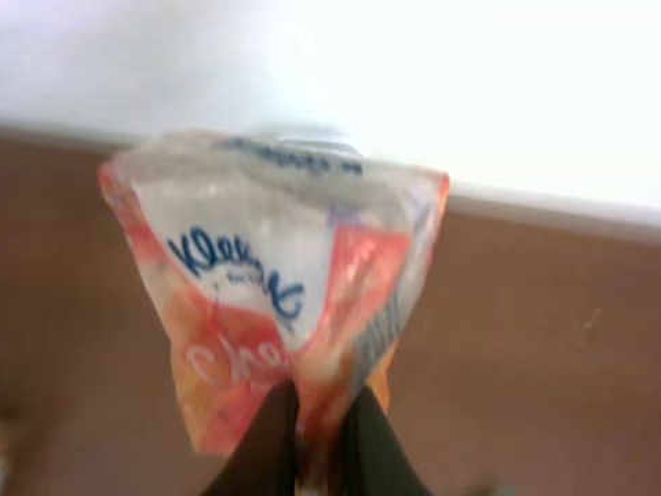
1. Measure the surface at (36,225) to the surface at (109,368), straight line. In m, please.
0.173 meters.
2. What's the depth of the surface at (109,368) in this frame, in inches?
14.9 inches.
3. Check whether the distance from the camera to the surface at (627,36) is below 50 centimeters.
Yes.
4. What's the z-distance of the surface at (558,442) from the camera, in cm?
34.8 centimeters.
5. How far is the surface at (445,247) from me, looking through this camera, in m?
0.411 meters.
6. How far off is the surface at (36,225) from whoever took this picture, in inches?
17.0 inches.
